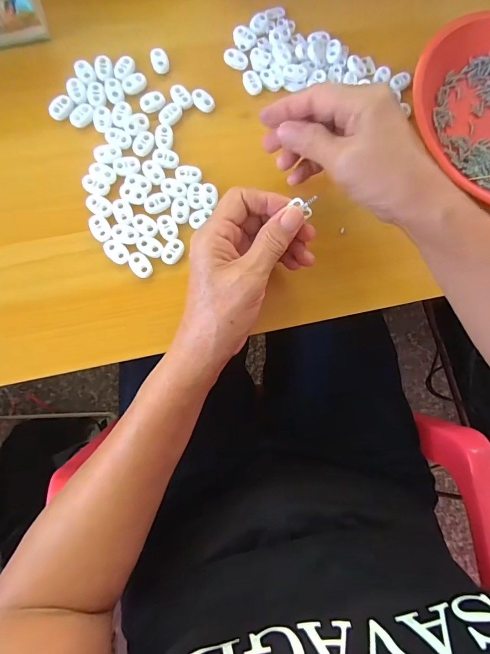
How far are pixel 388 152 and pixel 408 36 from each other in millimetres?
229

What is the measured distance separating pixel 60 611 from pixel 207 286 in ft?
0.773

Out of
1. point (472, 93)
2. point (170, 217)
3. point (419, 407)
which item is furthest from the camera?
point (419, 407)

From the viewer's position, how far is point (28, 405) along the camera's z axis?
2.532ft

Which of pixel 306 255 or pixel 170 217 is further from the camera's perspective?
pixel 170 217

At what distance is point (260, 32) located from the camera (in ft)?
1.117

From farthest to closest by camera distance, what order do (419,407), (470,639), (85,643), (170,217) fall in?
(419,407), (170,217), (85,643), (470,639)

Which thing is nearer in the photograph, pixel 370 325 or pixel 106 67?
pixel 106 67

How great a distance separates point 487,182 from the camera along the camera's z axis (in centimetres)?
34.1

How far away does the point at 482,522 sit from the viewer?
1.187ft

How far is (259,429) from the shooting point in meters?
0.411

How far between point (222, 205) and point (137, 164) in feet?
0.366

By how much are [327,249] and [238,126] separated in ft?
0.454

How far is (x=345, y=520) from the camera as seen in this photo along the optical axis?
318 mm

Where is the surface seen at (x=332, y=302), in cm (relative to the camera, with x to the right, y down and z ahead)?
(8.1, -2.3, 34.0)

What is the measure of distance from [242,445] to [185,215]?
0.817 feet

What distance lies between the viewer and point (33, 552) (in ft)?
0.828

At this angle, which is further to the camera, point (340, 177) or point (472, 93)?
point (472, 93)

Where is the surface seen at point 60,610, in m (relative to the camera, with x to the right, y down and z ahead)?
(-0.122, 0.188, 0.241)

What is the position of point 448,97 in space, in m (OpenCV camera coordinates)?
(0.199, -0.225, 0.357)

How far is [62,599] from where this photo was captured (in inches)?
9.60

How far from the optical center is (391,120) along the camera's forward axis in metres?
0.240

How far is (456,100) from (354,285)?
0.213 meters
